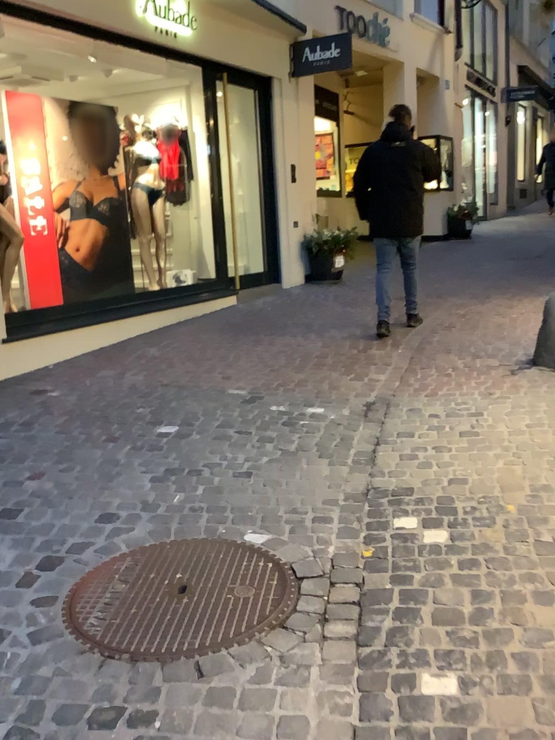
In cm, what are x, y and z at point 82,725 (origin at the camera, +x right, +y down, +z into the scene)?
(-47, 85, 191)

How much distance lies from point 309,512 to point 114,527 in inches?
29.1

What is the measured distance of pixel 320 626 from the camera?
2.30 meters

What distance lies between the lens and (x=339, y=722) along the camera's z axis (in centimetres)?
189

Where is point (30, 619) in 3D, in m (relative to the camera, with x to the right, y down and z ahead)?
(-0.74, 0.74, 2.39)

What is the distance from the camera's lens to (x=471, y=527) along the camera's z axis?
111 inches

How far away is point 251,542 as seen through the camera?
2834 millimetres

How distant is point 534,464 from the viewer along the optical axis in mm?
3340

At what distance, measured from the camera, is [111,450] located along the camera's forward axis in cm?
380

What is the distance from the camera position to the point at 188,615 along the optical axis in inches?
93.7

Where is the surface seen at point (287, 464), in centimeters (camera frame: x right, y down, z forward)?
(5, 42, 355)

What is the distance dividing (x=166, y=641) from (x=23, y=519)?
3.49 feet

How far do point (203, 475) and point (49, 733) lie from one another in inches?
64.1

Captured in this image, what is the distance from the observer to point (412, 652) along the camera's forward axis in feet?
7.02

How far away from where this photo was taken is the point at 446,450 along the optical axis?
3619 millimetres
